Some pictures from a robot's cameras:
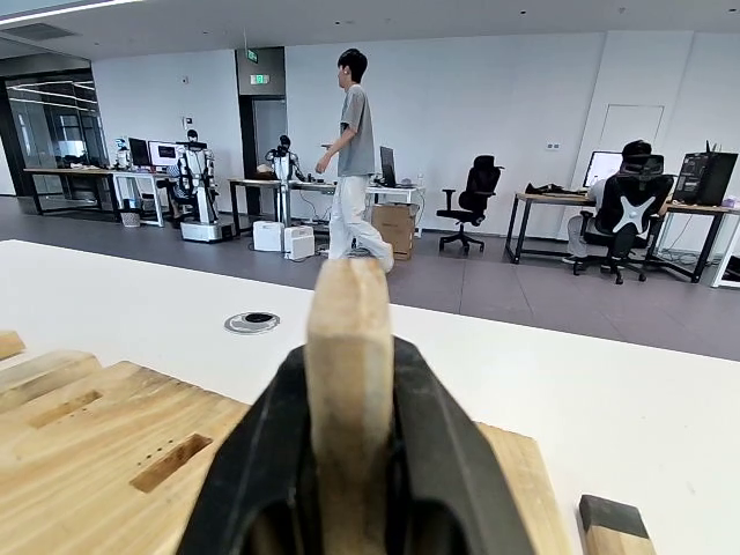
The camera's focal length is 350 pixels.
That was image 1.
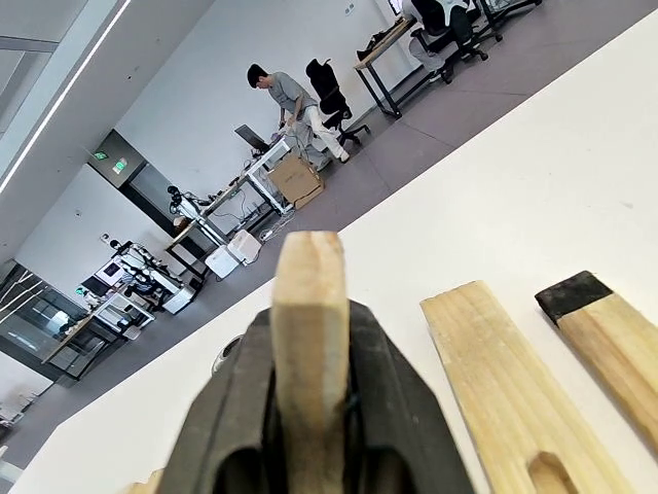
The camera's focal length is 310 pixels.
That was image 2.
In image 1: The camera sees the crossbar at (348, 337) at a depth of 6 centimeters.
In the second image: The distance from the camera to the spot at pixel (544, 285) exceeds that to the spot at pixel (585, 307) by 3 centimeters.
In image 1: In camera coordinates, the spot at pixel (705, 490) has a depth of 21 centimeters.
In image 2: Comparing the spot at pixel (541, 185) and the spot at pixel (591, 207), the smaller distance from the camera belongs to the spot at pixel (591, 207).
